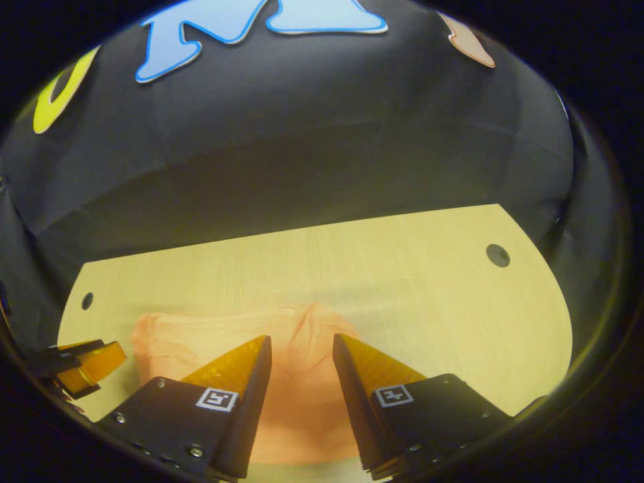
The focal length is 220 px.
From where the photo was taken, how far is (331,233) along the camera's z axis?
373 millimetres

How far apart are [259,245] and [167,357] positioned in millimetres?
259

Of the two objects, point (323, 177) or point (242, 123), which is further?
point (323, 177)

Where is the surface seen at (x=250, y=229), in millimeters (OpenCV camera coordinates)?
(-128, -24, 370)

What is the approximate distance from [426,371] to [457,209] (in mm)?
367

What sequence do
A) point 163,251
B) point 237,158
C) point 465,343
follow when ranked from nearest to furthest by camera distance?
point 465,343, point 237,158, point 163,251

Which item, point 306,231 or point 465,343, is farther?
point 306,231

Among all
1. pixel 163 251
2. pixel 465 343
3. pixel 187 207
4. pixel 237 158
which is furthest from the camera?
pixel 163 251

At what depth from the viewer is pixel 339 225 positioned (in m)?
0.386

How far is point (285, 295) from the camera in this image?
288 millimetres

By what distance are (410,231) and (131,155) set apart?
50.2cm

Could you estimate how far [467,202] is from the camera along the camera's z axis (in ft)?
1.284

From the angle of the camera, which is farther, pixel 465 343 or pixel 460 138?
pixel 460 138

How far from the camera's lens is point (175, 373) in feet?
0.579

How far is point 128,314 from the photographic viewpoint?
248mm

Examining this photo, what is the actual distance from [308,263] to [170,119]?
0.327 meters

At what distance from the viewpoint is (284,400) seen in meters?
0.173

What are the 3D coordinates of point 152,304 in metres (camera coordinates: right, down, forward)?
(-0.288, 0.122, 0.270)

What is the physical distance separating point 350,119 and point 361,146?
0.051 meters

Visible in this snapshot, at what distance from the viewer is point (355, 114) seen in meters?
0.245

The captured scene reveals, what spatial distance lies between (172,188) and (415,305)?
416 mm

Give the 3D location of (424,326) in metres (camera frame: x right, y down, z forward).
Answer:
(0.136, 0.122, 0.236)

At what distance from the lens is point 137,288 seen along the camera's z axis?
11.56 inches
